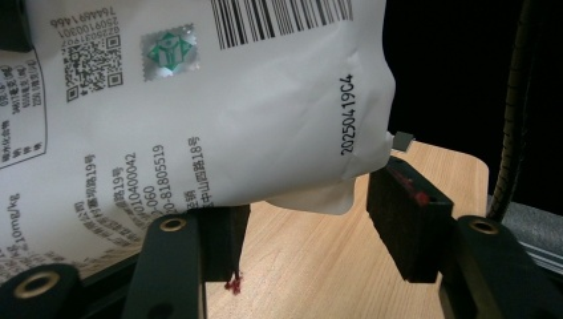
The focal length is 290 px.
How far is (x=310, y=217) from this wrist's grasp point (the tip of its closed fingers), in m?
0.14

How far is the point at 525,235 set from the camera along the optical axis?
92.1 cm

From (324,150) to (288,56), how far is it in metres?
0.02

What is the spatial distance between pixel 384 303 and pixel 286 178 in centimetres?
16.2

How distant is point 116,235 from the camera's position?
6.4 cm

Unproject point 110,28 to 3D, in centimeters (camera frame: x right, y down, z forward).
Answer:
(-3.9, -3.0, 6.6)

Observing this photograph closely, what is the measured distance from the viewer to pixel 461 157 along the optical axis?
317 millimetres

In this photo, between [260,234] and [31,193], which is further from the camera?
[260,234]

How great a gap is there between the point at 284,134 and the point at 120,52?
0.139 ft

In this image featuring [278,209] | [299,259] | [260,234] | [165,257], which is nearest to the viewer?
[165,257]

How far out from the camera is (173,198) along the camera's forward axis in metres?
0.06

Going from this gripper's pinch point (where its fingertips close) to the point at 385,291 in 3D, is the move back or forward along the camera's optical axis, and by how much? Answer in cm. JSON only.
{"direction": "forward", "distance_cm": 7.7}

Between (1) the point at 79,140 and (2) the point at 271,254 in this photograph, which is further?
(2) the point at 271,254

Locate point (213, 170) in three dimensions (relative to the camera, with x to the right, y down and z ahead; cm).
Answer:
(-1.5, 0.2, 6.2)

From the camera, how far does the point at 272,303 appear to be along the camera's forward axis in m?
0.19

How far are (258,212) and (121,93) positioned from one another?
0.20 m

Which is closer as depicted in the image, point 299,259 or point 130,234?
point 130,234

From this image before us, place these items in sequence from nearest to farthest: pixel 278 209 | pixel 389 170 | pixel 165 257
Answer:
pixel 165 257
pixel 389 170
pixel 278 209

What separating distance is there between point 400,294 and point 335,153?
0.17 m

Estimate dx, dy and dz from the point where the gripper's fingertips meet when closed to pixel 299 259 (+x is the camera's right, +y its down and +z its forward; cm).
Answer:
(0.3, 6.6, 9.9)

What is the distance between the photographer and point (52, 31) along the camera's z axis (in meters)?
0.07

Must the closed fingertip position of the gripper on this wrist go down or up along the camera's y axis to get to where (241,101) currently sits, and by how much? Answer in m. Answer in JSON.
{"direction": "up", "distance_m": 0.020}

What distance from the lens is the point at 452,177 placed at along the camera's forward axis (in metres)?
0.29

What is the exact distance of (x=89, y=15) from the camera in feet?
0.22

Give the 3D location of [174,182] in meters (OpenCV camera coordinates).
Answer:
(-0.023, 0.005, 0.062)

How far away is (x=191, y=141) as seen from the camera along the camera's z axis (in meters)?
0.06

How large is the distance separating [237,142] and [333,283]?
0.17m
